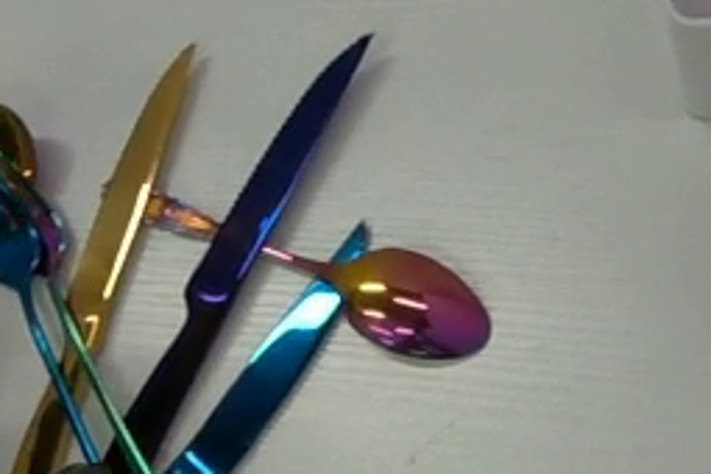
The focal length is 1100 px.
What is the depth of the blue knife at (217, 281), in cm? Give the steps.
Actual span ≈ 15.5 cm
Edge pixels: (134, 440), (332, 62)
Span in pixels = sqrt((332 - 134)^2 + (440 - 62)^2) = 427 px
Distance = focal length * actual span / span in pixels = 1100 * 15.5 / 427 = 39.9 cm
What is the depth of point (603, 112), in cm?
38.1
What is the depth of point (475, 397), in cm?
37.1
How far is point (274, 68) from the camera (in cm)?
41.9
